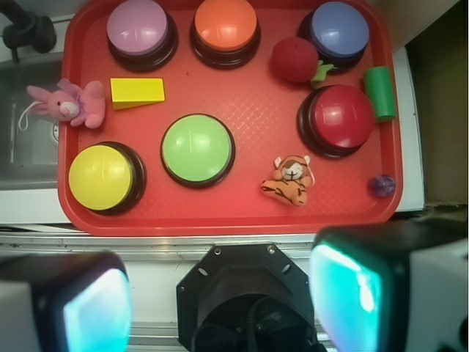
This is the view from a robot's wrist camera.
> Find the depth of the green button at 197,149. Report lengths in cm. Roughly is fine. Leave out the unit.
25
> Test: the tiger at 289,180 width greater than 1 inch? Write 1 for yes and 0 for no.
1
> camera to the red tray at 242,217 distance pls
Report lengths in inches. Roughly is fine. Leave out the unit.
11
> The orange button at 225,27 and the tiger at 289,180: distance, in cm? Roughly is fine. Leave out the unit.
18
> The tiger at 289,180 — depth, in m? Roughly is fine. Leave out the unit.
0.27
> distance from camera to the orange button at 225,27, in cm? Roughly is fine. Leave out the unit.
26
